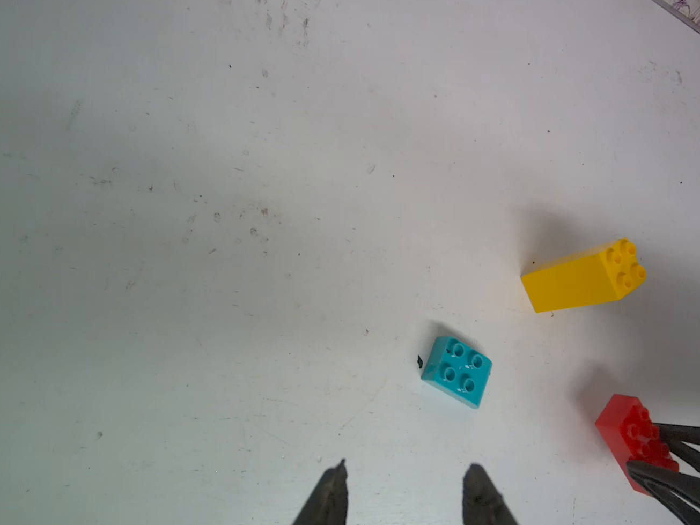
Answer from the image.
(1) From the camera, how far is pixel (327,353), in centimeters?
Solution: 23.6 centimeters
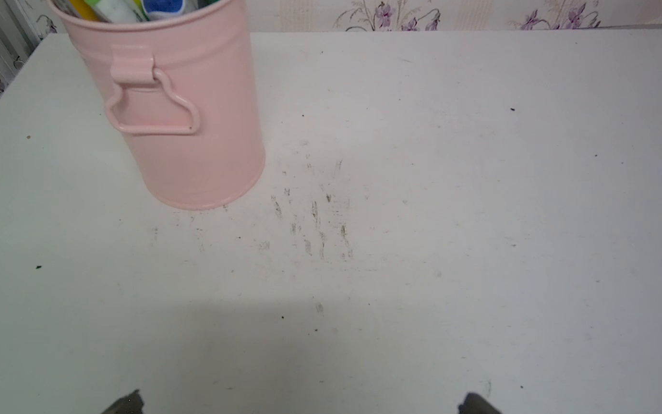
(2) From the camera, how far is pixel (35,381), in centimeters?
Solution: 14.7 centimeters
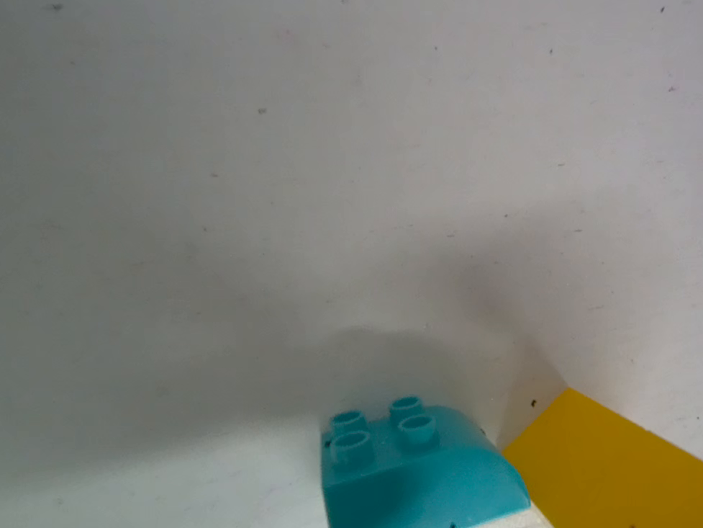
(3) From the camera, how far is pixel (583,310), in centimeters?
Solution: 14.0 centimeters
